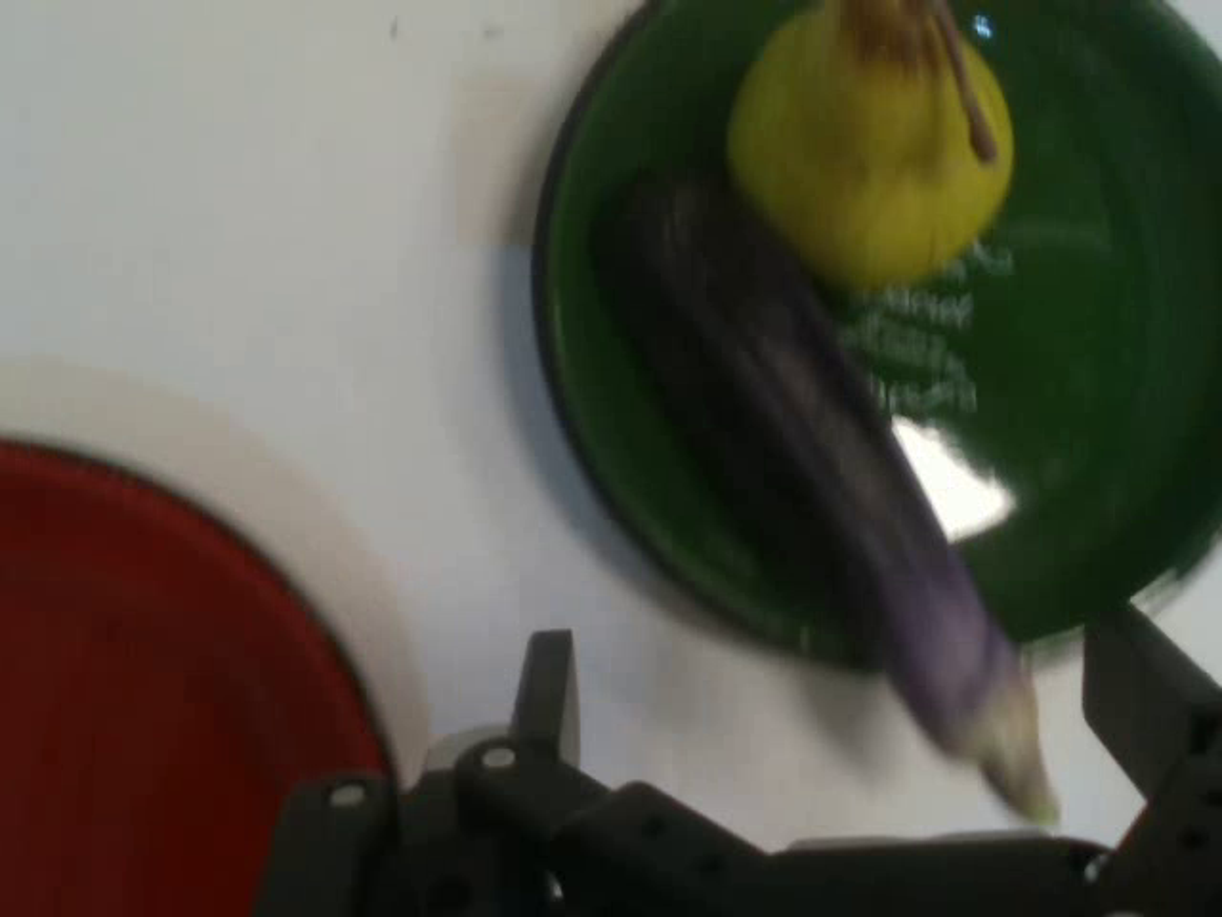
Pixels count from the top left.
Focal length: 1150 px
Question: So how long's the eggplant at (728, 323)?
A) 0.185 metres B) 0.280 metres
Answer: A

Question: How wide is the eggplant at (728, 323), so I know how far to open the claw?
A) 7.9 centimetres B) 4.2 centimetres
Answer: B

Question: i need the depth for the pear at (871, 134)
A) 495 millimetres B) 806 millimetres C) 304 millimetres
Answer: C

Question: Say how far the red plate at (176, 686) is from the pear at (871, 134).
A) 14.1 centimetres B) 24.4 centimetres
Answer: B

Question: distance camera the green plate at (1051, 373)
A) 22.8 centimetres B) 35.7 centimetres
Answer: B

